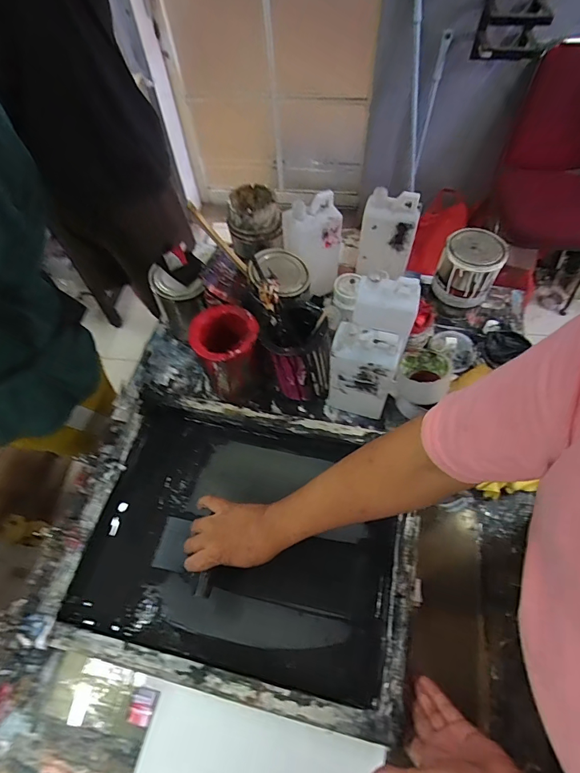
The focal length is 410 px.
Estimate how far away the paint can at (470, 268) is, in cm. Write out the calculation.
Opposite edges: (485, 229), (453, 308)
Real size ≈ 16.1 cm
Size in pixels = √((485 - 453)² + (308 - 229)²) = 85 px
Depth = focal length × real size / size in pixels = 410 × 16.1 / 85 = 77.7 cm
